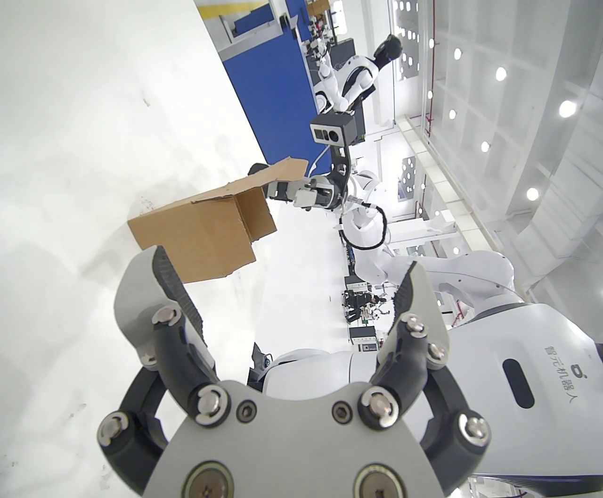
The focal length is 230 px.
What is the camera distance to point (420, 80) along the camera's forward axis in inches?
233.72

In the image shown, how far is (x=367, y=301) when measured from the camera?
6.421 meters

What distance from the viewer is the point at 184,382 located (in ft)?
0.201

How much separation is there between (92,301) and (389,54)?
2.566 m

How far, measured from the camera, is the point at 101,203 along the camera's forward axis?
0.198 metres

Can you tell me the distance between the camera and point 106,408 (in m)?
0.173

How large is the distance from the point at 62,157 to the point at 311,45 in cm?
223.0

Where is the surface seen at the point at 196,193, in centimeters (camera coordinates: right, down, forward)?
(-14.2, -9.1, 32.7)

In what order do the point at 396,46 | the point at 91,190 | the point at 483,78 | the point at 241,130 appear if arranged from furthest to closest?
1. the point at 483,78
2. the point at 396,46
3. the point at 241,130
4. the point at 91,190

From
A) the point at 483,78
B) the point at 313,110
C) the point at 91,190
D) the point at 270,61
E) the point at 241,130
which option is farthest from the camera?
the point at 483,78

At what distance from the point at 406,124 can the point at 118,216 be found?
8505 mm

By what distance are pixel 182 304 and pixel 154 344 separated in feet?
0.066

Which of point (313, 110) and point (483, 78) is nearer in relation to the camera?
point (313, 110)

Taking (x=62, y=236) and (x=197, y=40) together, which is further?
(x=197, y=40)

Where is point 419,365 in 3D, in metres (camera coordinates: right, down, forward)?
(0.039, 0.034, 0.069)

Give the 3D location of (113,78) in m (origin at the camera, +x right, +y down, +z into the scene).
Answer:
(-0.192, -0.187, 0.221)

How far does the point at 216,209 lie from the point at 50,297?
0.458ft

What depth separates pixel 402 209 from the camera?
6.583 m

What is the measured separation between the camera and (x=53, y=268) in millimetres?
157

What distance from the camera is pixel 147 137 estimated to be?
258 mm

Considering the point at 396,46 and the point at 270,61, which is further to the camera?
the point at 396,46

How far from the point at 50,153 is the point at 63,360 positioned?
15.9 centimetres

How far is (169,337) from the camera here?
69mm
